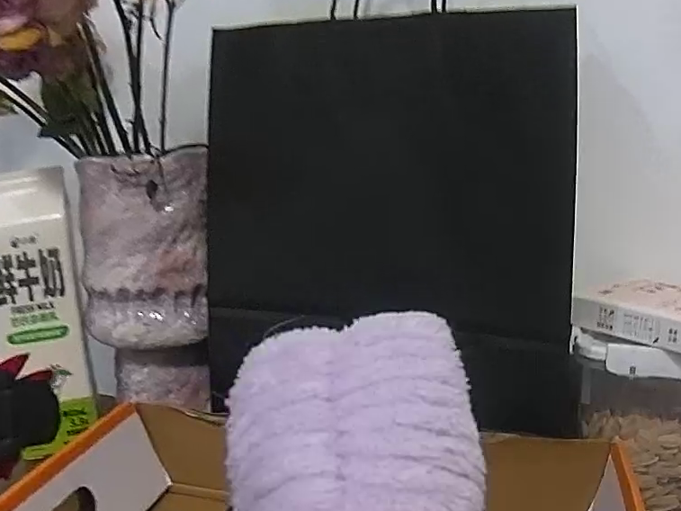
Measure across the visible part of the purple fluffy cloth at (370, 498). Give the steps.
Physical span ≈ 4.3 cm
Endpoints: (232, 496), (483, 500)
Apparent span = sqrt((483 - 232)^2 + (500 - 496)^2) = 251 px
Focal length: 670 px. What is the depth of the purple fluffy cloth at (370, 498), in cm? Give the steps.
Distance from the camera = focal length * physical span / apparent span = 670 * 4.3 / 251 = 11.5 cm
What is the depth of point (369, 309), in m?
0.429
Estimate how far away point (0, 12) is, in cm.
34.1
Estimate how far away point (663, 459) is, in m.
0.397
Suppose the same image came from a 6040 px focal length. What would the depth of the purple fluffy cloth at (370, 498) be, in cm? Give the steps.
Distance from the camera = focal length * physical span / apparent span = 6040 * 4.3 / 251 = 103.5 cm
